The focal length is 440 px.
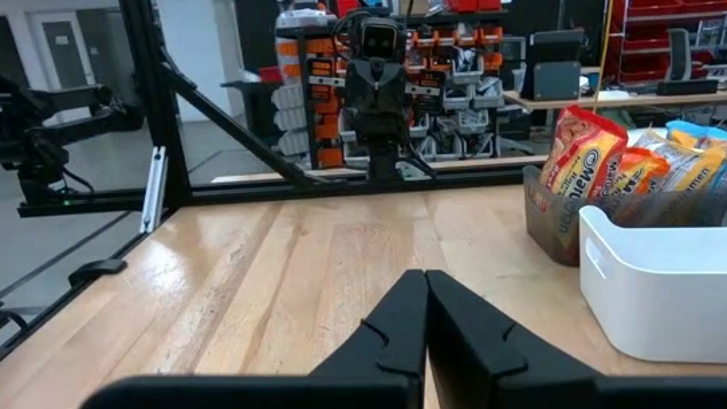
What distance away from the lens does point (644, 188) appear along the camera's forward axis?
0.439 m

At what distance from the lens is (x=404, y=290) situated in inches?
3.52

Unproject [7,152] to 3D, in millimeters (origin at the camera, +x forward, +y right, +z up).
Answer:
(724, -580, 85)

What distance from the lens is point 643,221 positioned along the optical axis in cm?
44.8

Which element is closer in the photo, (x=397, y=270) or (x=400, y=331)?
(x=400, y=331)

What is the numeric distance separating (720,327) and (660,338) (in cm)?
4.3

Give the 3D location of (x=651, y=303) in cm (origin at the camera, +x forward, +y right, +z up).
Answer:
(30.8, 21.2, -7.3)

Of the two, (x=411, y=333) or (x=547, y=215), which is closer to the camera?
(x=411, y=333)

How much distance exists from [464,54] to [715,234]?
2032 millimetres

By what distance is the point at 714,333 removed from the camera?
0.308 meters

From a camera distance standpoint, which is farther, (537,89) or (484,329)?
(537,89)

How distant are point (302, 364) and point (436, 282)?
0.263m

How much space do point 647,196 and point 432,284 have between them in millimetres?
445

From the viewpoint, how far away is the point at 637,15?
3084mm

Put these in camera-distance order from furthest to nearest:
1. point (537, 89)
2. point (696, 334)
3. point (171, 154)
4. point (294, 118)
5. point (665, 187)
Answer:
point (294, 118) > point (537, 89) > point (171, 154) > point (665, 187) > point (696, 334)

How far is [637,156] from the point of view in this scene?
0.446 meters

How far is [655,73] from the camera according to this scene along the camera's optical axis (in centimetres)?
315.9

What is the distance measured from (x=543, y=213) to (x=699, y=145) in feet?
0.594

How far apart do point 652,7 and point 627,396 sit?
4010mm

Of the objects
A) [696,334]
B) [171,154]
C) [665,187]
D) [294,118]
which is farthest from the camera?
[294,118]

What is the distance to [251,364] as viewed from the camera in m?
0.332

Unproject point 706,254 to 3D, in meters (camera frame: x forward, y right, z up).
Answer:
(0.407, 0.336, -0.049)

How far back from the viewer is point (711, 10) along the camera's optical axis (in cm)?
301.9
